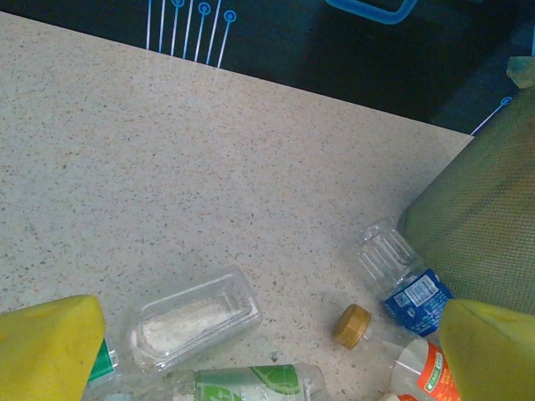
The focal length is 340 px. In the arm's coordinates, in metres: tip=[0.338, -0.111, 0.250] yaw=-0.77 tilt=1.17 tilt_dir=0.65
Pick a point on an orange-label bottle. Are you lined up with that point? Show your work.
Orange-label bottle: pixel (429, 375)
Going straight down, the gripper lands: below the picture
Error right in the picture ≈ 0.207 m
Error up in the picture ≈ 0.028 m
Picture right, in the arm's axes = (cos(yaw), sin(yaw)) = (cos(-0.77), sin(-0.77)) = (0.718, -0.696)
Picture up, in the arm's axes = (-sin(yaw), cos(yaw)) = (0.696, 0.718)
Move = error right · picture right + error up · picture up = 0.207 · (0.718, -0.696) + 0.028 · (0.696, 0.718) = (0.168, -0.124) m
Target = tip + move = (0.338, -0.111) + (0.168, -0.124) = (0.506, -0.235) m
Length of the move = √(0.168² + (-0.124)²) = 0.209 m
Lined up (within 0.02 m)? 0.209 ≥ 0.02, so no
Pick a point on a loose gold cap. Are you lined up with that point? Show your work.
Loose gold cap: pixel (351, 325)
Going straight down, the gripper lands: below the picture
Error right in the picture ≈ 0.145 m
Error up in the picture ≈ 0.068 m
Picture right, in the arm's axes = (cos(yaw), sin(yaw)) = (cos(-0.77), sin(-0.77)) = (0.718, -0.696)
Picture up, in the arm's axes = (-sin(yaw), cos(yaw)) = (0.696, 0.718)
Move = error right · picture right + error up · picture up = 0.145 · (0.718, -0.696) + 0.068 · (0.696, 0.718) = (0.151, -0.052) m
Target = tip + move = (0.338, -0.111) + (0.151, -0.052) = (0.489, -0.163) m
Length of the move = √(0.151² + (-0.052)²) = 0.160 m
Lined up (within 0.02 m)? 0.160 ≥ 0.02, so no
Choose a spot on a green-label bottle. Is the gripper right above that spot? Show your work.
Green-label bottle: pixel (256, 382)
Going straight down, the gripper lands: below the picture
Error right in the picture ≈ 0.052 m
Error up in the picture ≈ 0.014 m
Picture right, in the arm's axes = (cos(yaw), sin(yaw)) = (cos(-0.77), sin(-0.77)) = (0.718, -0.696)
Picture up, in the arm's axes = (-sin(yaw), cos(yaw)) = (0.696, 0.718)
Move = error right · picture right + error up · picture up = 0.052 · (0.718, -0.696) + 0.014 · (0.696, 0.718) = (0.047, -0.026) m
Target = tip + move = (0.338, -0.111) + (0.047, -0.026) = (0.385, -0.137) m
Length of the move = √(0.047² + (-0.026)²) = 0.054 m
Lined up (within 0.02 m)? 0.054 ≥ 0.02, so no
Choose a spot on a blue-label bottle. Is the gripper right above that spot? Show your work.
Blue-label bottle: pixel (414, 295)
Going straight down, the gripper lands: below the picture
Error right in the picture ≈ 0.212 m
Error up in the picture ≈ 0.099 m
Picture right, in the arm's axes = (cos(yaw), sin(yaw)) = (cos(-0.77), sin(-0.77)) = (0.718, -0.696)
Picture up, in the arm's axes = (-sin(yaw), cos(yaw)) = (0.696, 0.718)
Move = error right · picture right + error up · picture up = 0.212 · (0.718, -0.696) + 0.099 · (0.696, 0.718) = (0.221, -0.076) m
Target = tip + move = (0.338, -0.111) + (0.221, -0.076) = (0.559, -0.187) m
Length of the move = √(0.221² + (-0.076)²) = 0.234 m
Lined up (within 0.02 m)? 0.234 ≥ 0.02, so no
